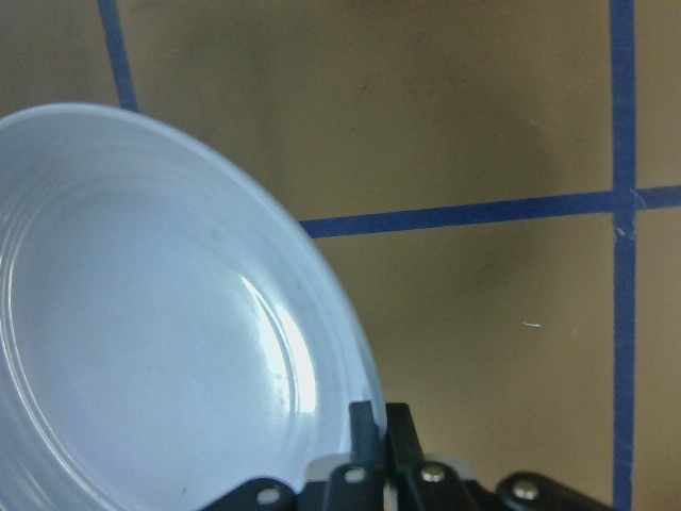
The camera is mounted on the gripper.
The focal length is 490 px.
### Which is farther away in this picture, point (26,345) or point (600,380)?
point (600,380)

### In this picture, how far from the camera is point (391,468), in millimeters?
131 millimeters

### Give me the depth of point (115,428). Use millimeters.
219 millimeters

